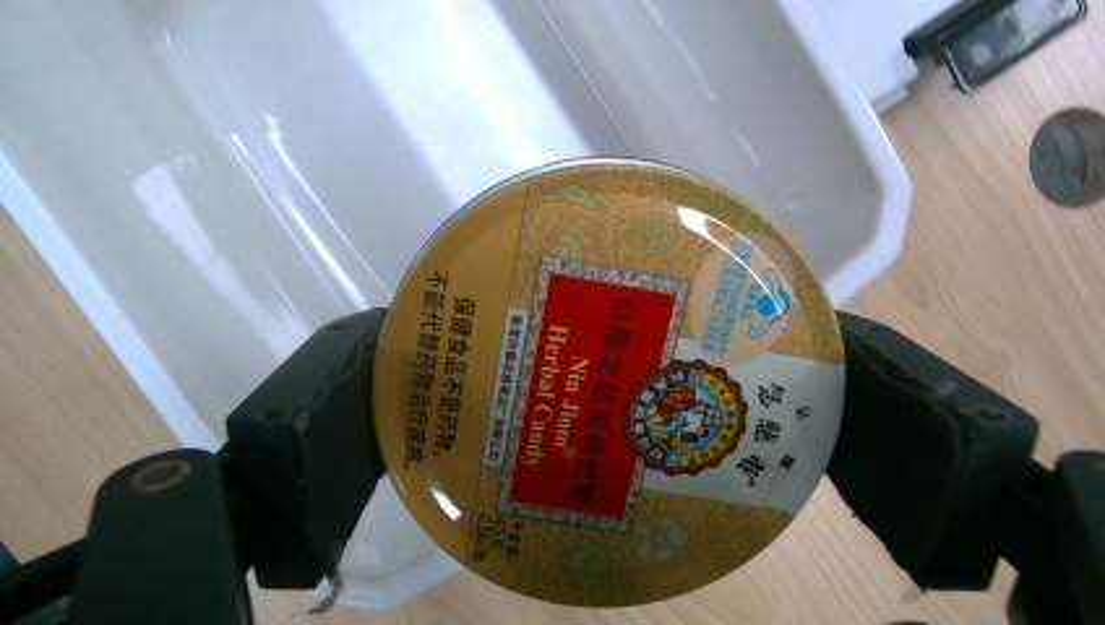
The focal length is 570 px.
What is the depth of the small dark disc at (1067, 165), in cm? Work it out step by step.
Physical span ≈ 4.6 cm
Edge pixels: (1067, 110), (1067, 207)
Span in pixels = 207 − 110 = 97 px
Distance from the camera = focal length × physical span ÷ span in pixels = 570 × 4.6 ÷ 97 = 27.0 cm
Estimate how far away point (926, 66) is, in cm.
23.4
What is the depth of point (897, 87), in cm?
23.7
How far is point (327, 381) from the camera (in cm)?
7.2
